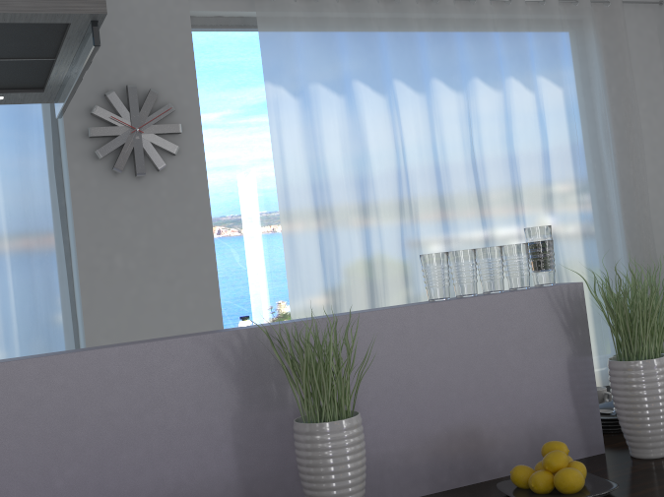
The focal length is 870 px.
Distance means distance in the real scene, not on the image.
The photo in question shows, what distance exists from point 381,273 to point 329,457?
362cm

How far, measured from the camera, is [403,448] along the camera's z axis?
6.79ft

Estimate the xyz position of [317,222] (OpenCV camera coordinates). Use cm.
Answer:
(-9, -15, 519)

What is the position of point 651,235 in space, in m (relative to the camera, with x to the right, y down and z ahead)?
(2.25, -0.09, 6.18)

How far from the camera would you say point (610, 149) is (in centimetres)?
609

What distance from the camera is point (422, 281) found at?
549cm

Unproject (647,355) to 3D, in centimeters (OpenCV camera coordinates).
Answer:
(78, 27, 219)

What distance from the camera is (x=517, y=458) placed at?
2192mm

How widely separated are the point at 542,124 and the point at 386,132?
1.20 meters

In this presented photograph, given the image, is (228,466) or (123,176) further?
(123,176)

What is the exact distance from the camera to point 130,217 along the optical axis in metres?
4.70

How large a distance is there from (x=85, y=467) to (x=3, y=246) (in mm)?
3053

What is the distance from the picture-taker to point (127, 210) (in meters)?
4.70

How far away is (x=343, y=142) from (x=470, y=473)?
11.1 ft

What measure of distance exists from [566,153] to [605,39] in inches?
37.2

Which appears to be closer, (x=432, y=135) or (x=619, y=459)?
(x=619, y=459)

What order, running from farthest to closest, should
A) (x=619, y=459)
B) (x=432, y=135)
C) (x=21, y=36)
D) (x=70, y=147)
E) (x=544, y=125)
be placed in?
(x=544, y=125), (x=432, y=135), (x=70, y=147), (x=619, y=459), (x=21, y=36)

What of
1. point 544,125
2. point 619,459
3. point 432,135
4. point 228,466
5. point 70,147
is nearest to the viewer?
point 228,466

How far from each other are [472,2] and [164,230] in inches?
105

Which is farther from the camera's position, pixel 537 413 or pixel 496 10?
pixel 496 10

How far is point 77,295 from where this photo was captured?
4715 mm

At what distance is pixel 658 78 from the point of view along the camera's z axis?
6453mm

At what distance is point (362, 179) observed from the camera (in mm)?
5355
